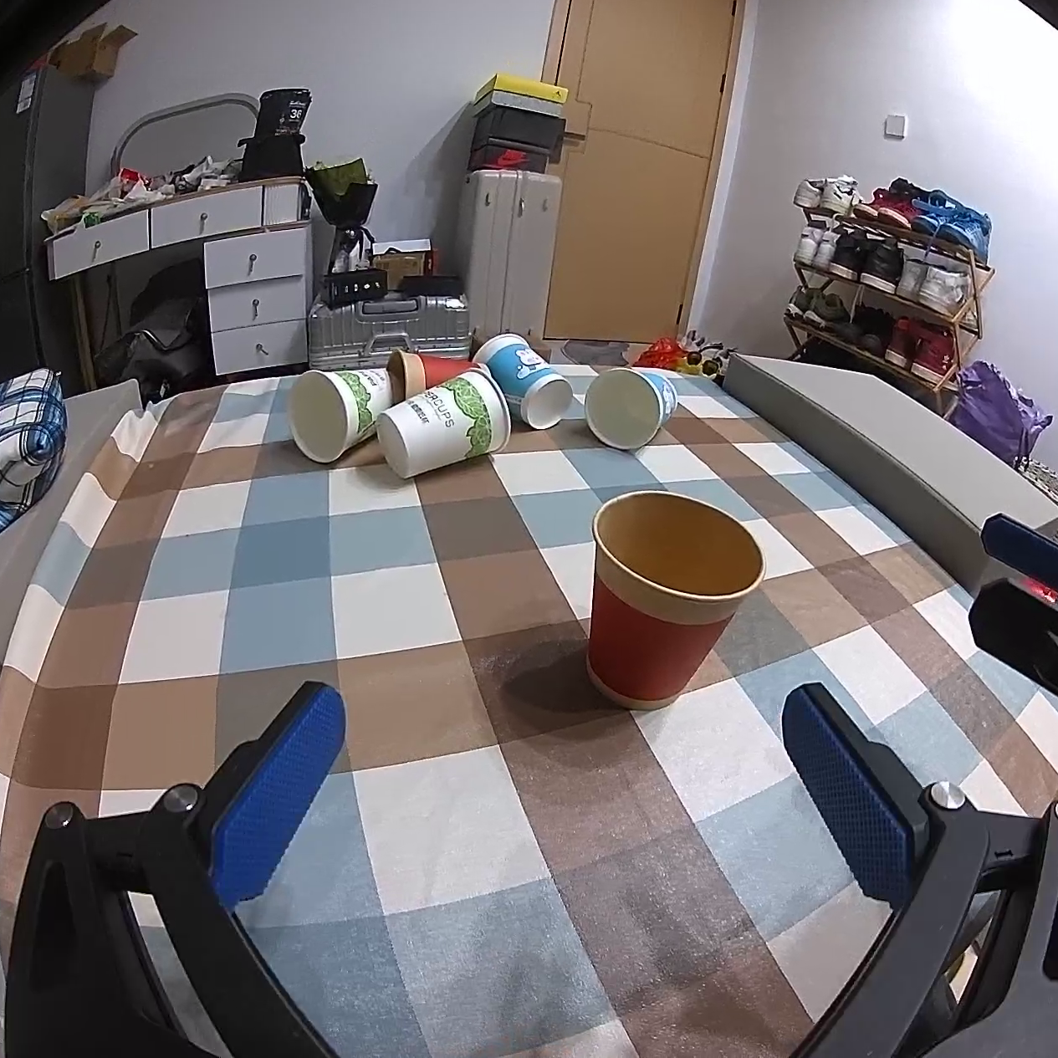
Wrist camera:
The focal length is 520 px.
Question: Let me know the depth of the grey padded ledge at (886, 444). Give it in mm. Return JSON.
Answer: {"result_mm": 452}

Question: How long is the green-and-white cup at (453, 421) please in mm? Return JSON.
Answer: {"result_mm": 97}

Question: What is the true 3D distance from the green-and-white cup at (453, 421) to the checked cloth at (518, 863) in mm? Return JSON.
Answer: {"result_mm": 282}

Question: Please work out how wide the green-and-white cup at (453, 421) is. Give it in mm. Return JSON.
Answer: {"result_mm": 57}

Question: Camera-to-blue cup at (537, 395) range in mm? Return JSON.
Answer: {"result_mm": 434}

